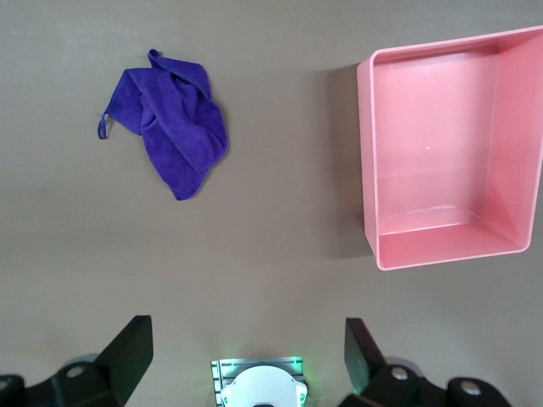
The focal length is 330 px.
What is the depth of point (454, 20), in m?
0.489
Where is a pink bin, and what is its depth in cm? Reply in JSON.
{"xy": [451, 109], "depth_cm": 53.0}
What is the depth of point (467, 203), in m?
0.587
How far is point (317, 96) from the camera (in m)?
0.520
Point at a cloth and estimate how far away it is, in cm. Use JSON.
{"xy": [163, 102], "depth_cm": 49.3}
